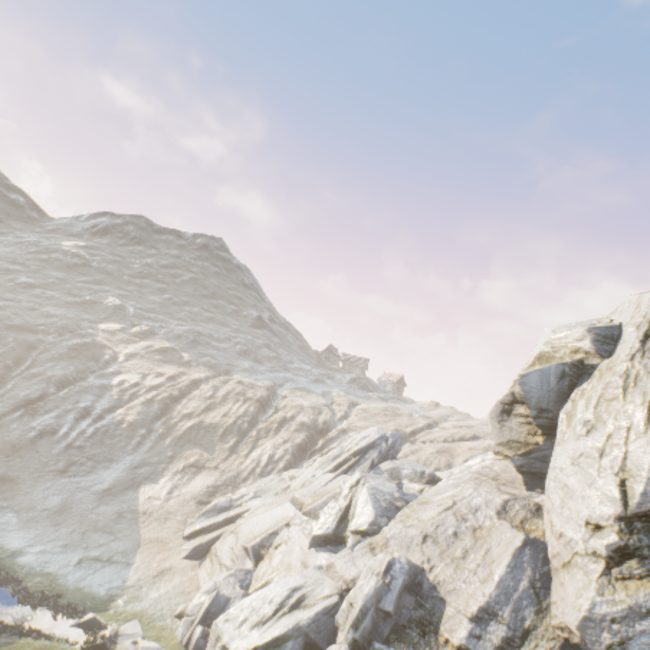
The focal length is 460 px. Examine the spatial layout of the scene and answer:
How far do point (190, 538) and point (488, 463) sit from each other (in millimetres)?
21002

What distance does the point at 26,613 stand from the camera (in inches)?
898

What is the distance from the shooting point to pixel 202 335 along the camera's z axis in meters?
76.8

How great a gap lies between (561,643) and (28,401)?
45.0 metres

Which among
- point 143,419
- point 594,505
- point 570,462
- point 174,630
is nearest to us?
point 594,505

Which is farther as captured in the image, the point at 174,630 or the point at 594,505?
the point at 174,630

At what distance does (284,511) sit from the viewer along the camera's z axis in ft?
104

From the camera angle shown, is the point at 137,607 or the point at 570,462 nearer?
the point at 570,462

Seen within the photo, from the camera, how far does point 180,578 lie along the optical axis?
2872 cm

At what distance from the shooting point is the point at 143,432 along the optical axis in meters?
44.6

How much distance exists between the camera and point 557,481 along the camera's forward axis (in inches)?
763

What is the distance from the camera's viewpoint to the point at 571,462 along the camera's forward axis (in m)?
19.0

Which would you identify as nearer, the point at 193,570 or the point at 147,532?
the point at 193,570

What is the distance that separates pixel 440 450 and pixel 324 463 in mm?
14927

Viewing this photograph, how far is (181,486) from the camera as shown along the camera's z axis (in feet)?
128

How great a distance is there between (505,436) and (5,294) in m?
68.5

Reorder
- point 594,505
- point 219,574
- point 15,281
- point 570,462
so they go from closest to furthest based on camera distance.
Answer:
point 594,505 → point 570,462 → point 219,574 → point 15,281

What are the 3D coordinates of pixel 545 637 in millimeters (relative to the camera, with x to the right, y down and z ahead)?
(7629, 10913, 17103)

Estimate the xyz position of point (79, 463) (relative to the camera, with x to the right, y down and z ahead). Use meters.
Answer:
(-20.83, 11.73, 38.19)

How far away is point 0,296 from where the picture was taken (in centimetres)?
6194

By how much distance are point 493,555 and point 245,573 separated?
14280mm

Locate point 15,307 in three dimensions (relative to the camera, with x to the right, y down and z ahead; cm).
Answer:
(-4222, -240, 5988)

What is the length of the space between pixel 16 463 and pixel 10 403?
8401 mm
